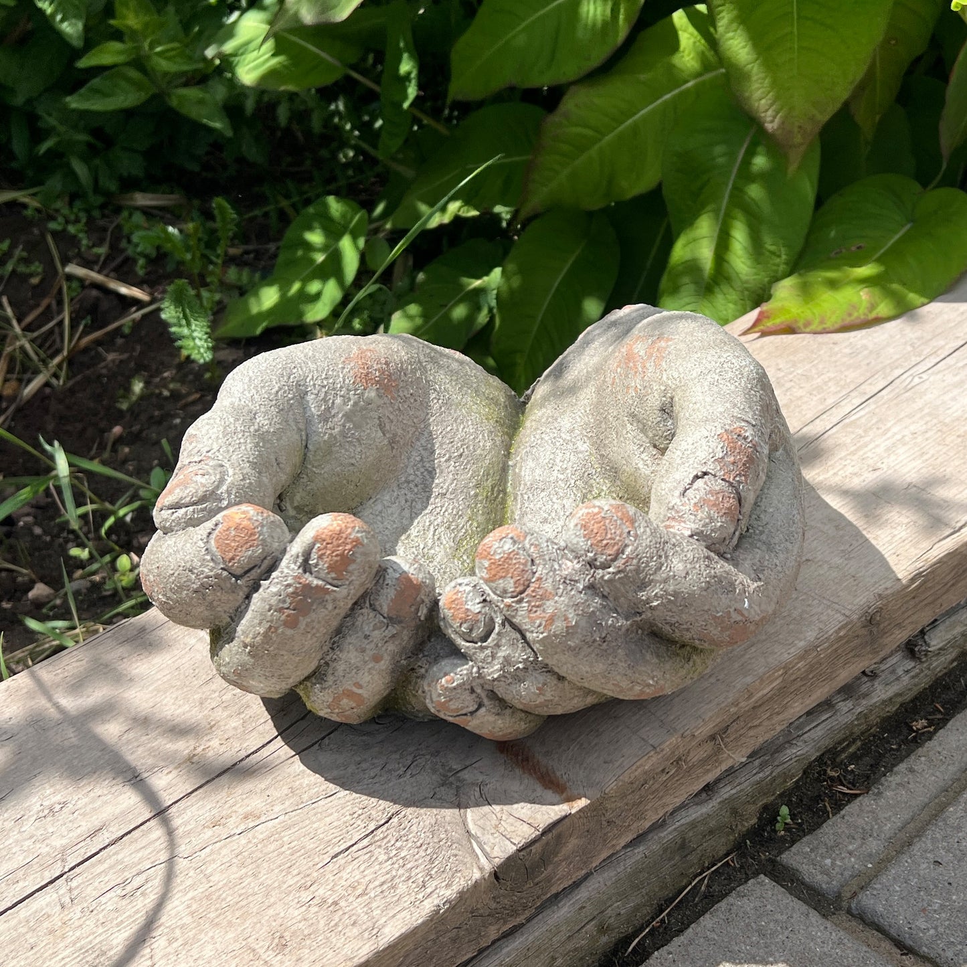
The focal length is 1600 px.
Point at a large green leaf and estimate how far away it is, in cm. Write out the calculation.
Location: (730, 212)
Endpoints: (723, 322), (738, 110)
Size in pixels = √((738 − 723)² + (322 − 110)²) = 213 px
Actual size ≈ 10.2 cm
Distance from the camera = focal length × actual size / size in pixels = 1600 × 10.2 / 213 = 76.6 cm
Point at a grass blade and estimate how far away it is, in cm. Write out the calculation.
Location: (406, 241)
Endpoints: (332, 332), (495, 154)
Size in pixels = √((495 − 332)² + (332 − 154)²) = 241 px
Actual size ≈ 10.2 cm
Distance from the camera = focal length × actual size / size in pixels = 1600 × 10.2 / 241 = 67.7 cm
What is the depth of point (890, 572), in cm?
60.3
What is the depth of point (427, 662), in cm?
50.2
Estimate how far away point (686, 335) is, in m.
0.540
